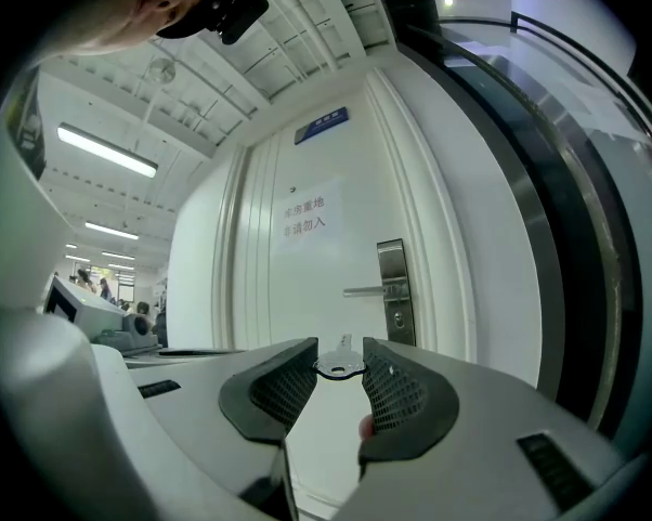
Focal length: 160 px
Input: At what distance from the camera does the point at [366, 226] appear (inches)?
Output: Somewhere near 18.2 in.
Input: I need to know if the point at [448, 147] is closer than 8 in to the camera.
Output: No
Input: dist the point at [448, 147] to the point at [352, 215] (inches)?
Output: About 14.2 in apart.
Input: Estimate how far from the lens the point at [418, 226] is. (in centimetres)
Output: Depth: 35.8 cm.
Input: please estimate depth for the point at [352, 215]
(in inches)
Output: The depth is 19.4 in.
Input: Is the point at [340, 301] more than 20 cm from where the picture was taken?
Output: Yes
